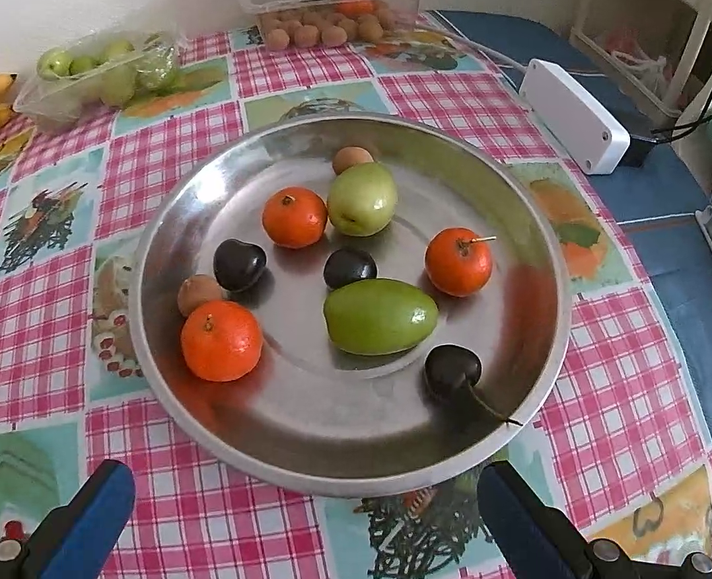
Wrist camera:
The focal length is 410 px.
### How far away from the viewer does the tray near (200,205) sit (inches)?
approx. 9.3in

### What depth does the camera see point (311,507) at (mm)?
approx. 168mm

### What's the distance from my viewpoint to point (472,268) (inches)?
approx. 8.1in

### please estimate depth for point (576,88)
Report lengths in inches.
approx. 11.2in

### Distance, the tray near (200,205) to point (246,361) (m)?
approx. 0.112m

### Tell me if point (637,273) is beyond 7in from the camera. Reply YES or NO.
YES

